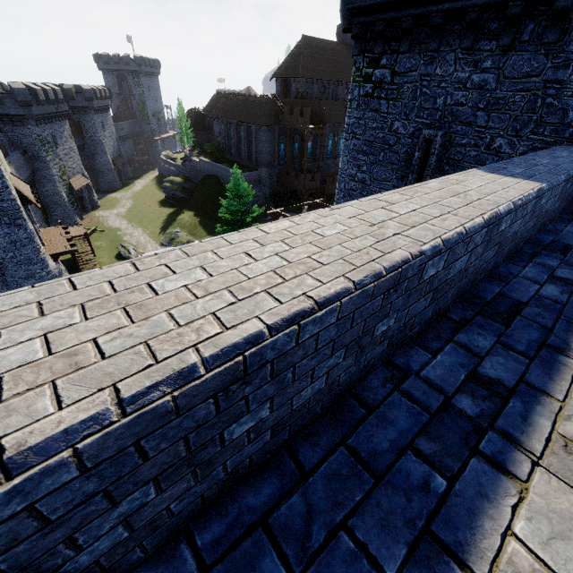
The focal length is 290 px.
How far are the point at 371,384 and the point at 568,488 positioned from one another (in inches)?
47.2

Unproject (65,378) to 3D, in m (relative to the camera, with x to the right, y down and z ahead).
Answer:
(-0.72, 0.30, 0.94)

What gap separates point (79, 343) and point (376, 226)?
1.95 metres

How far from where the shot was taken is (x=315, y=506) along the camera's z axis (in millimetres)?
1527

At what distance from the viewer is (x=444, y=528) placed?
1.47 metres

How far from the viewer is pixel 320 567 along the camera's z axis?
4.36 ft

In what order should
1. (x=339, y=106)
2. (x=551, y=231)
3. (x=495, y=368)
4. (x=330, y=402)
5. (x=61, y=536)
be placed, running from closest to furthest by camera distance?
1. (x=61, y=536)
2. (x=330, y=402)
3. (x=495, y=368)
4. (x=551, y=231)
5. (x=339, y=106)

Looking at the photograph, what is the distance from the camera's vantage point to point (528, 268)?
386cm

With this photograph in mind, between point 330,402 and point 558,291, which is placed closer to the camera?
point 330,402

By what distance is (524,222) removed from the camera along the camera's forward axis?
3.59m

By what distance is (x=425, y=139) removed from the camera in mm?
9852

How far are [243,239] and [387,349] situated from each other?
1408 millimetres

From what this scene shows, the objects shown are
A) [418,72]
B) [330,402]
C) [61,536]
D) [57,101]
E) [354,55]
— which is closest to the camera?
[61,536]

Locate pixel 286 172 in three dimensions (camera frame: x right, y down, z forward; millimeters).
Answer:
(-68, -17270, 43344)

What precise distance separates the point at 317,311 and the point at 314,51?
192 feet

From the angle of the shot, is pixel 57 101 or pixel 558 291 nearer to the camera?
pixel 558 291

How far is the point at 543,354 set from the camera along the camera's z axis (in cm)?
255

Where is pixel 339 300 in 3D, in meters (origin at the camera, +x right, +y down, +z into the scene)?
(0.26, 0.07, 1.42)

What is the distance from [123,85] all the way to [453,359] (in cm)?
10178

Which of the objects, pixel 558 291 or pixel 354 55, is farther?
pixel 354 55

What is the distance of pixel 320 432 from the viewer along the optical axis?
187 cm

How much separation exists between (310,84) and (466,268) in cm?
5412

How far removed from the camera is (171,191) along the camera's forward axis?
5228cm
